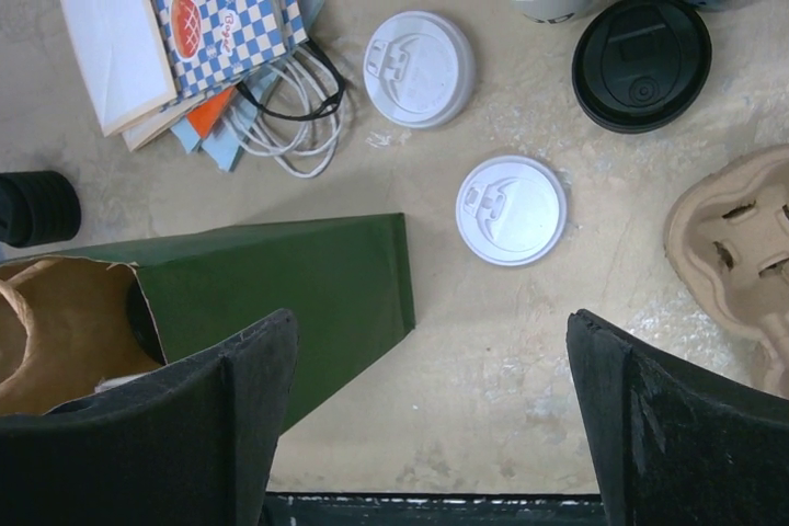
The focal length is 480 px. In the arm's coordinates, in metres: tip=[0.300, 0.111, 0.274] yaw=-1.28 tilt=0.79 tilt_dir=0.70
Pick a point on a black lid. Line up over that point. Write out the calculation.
Black lid: pixel (642, 57)
Where the gripper would land: (552, 235)
Offset right in the image: about 0.057 m
Offset up in the image: about 0.122 m
Image right, in the arm's axes = (cos(yaw), sin(yaw)) = (cos(-1.28), sin(-1.28)) = (0.287, -0.958)
Image up, in the arm's axes = (-sin(yaw), cos(yaw)) = (0.958, 0.287)
Move = offset right * image right + offset up * image up = 0.057 * (0.287, -0.958) + 0.122 * (0.958, 0.287) = (0.133, -0.020) m
New position = tip + move = (0.300, 0.111) + (0.133, -0.020) = (0.433, 0.091) m
Distance to move = sqrt(0.133^2 + (-0.020)^2) = 0.134 m
Already lined up (within 0.02 m)? 0.134 >= 0.02, so no
